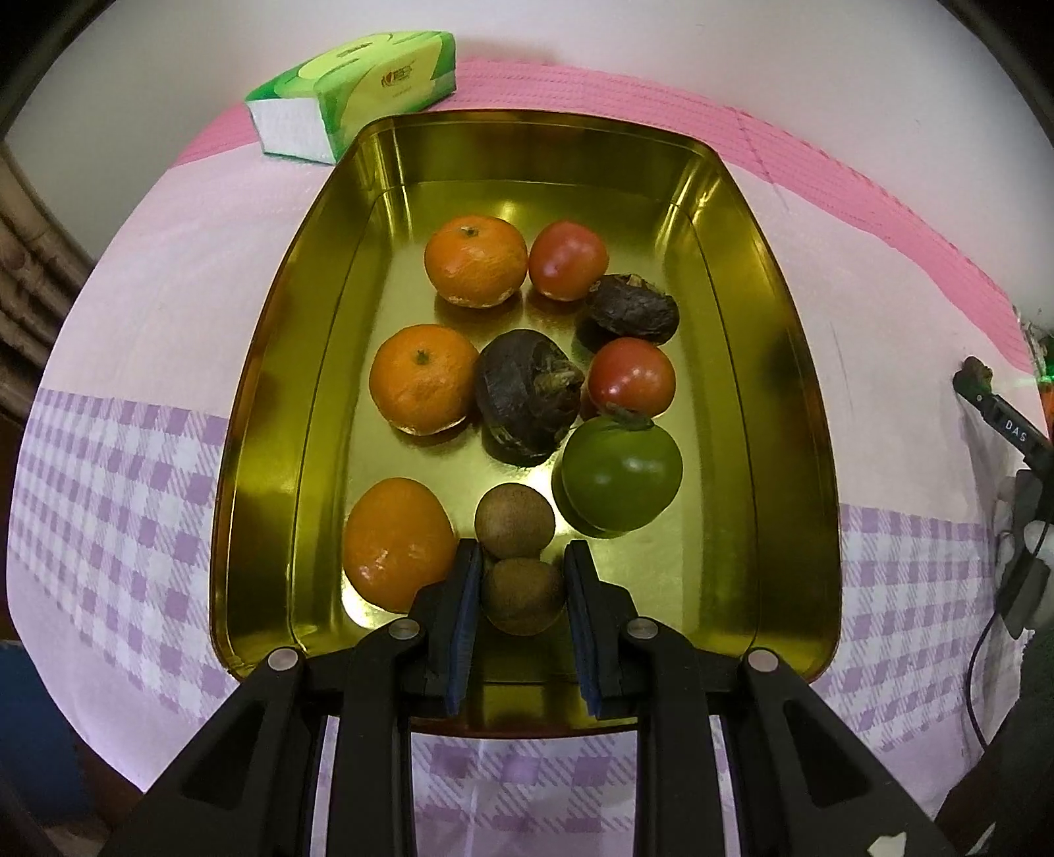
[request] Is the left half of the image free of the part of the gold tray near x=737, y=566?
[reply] yes
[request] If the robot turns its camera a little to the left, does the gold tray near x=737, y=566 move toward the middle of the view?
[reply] no
